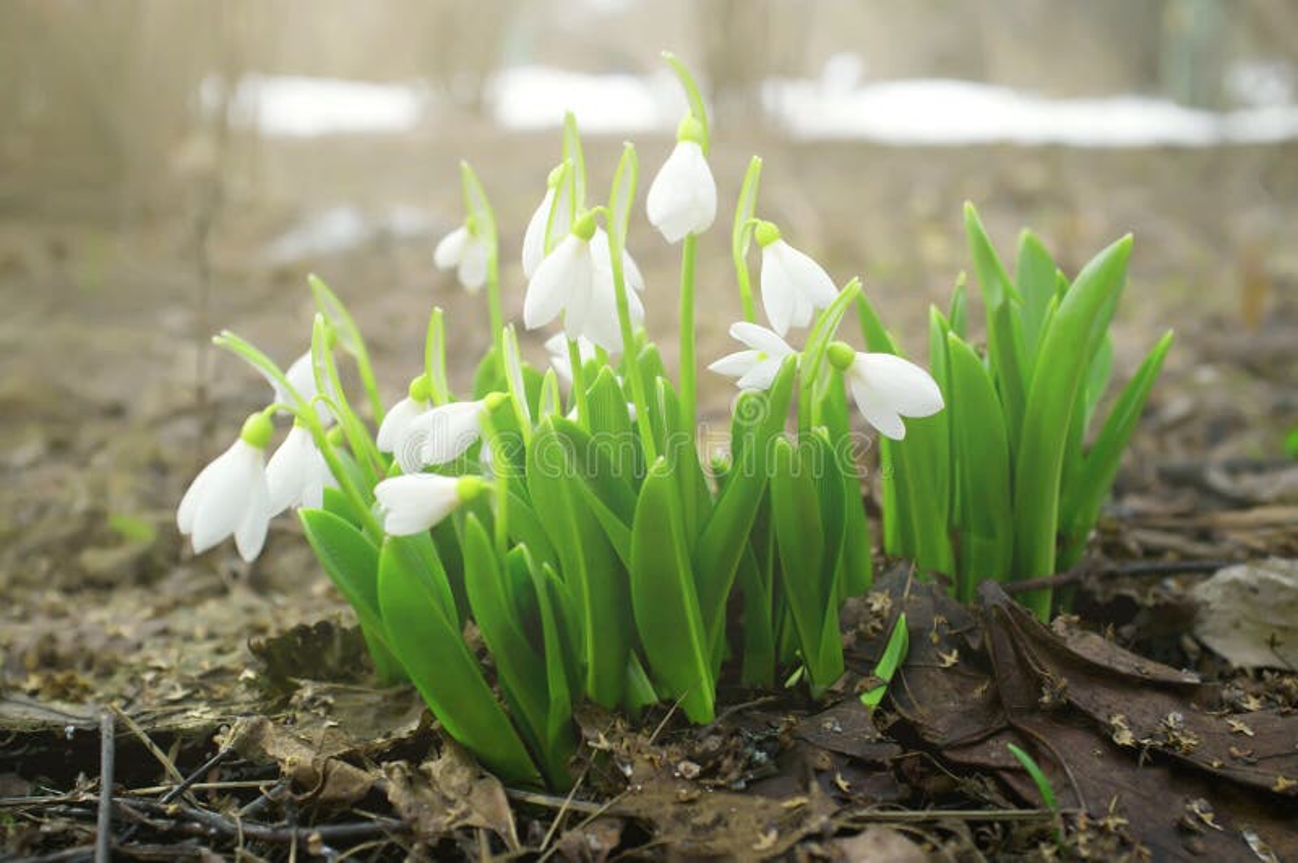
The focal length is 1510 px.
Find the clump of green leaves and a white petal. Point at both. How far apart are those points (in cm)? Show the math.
Clump of green leaves: at (1014, 422), depth ~ 34.5 cm
White petal: at (226, 493), depth ~ 27.6 cm
Gap across the image ~ 16.2 cm
Depth gap = 34.5 - 27.6 = 6.9 cm
Total distance = sqrt(gap across the image**2 + depth gap**2) = sqrt(16.2**2 + 6.9**2) = 17.6 cm
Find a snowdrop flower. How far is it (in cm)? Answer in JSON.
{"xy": [231, 495], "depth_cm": 27.6}
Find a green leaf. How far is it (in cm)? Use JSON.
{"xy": [1057, 416], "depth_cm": 32.3}
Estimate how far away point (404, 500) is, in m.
0.269
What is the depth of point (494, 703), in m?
0.298
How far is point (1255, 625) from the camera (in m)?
0.349
